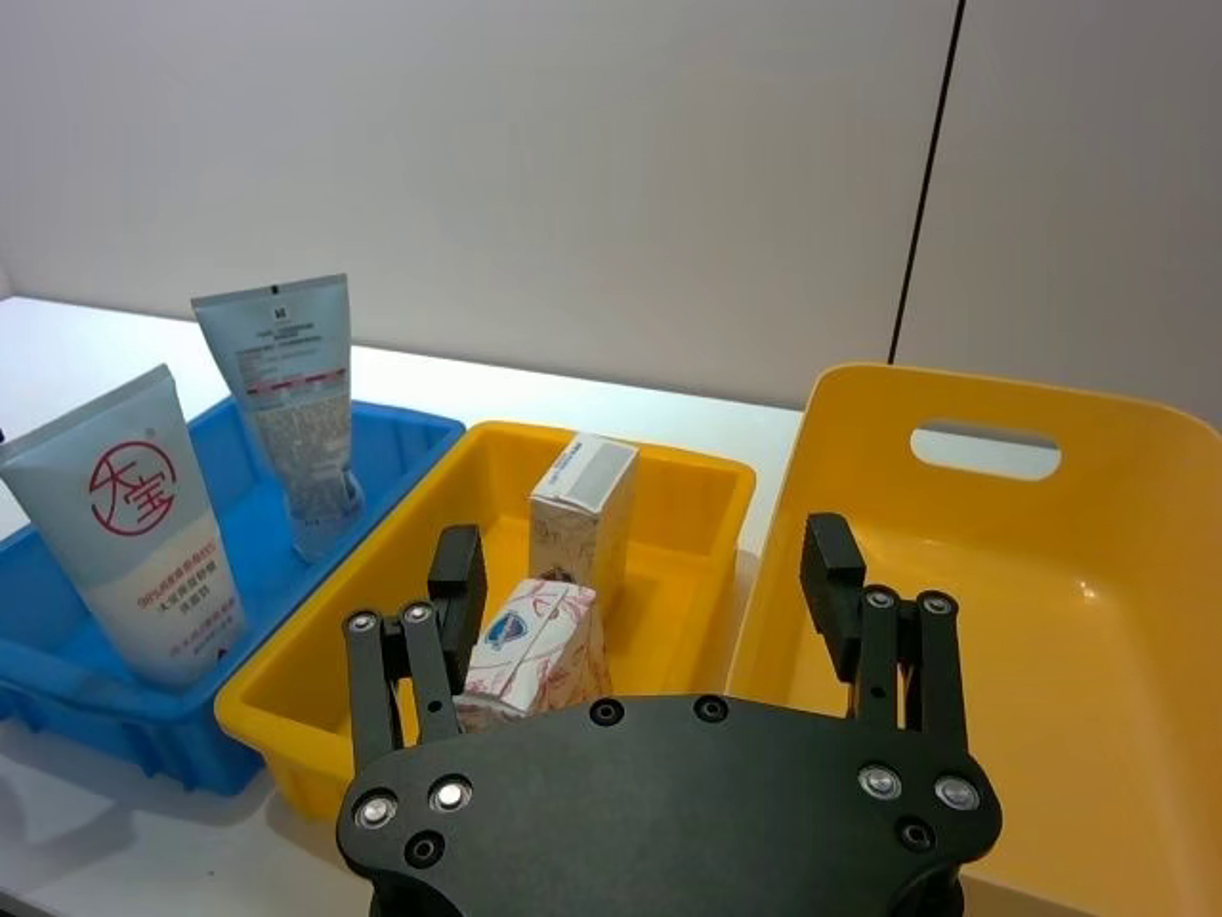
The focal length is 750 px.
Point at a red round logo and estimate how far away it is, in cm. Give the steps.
Location: (134, 478)
Edge pixels: (132, 442), (132, 535)
Size in pixels = 535 - 442 = 93 px
Real size ≈ 3.8 cm
Depth = focal length × real size / size in pixels = 750 × 3.8 / 93 = 30.6 cm
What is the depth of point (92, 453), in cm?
27.3
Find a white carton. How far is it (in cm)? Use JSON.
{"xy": [583, 495], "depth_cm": 32.9}
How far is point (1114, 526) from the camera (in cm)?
41.5
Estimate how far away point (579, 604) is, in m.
0.277
